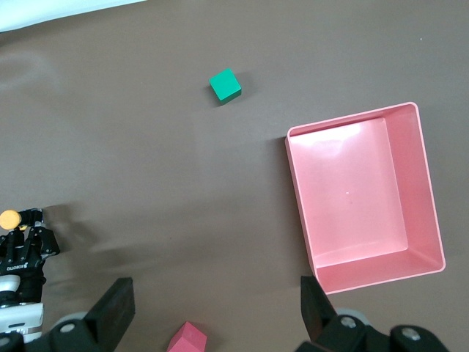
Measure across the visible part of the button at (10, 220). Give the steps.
Real size ~ 3.7 cm
Opposite edges: (10, 210), (10, 229)
Size in pixels = 229 - 210 = 19 px
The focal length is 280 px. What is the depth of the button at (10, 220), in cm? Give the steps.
Depth = focal length * real size / size in pixels = 280 * 3.7 / 19 = 54.5 cm
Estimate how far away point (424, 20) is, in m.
0.59
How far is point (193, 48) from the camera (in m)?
0.61
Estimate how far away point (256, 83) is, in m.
0.61
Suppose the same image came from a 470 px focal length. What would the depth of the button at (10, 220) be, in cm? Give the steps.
Depth = focal length * real size / size in pixels = 470 * 3.7 / 19 = 91.5 cm
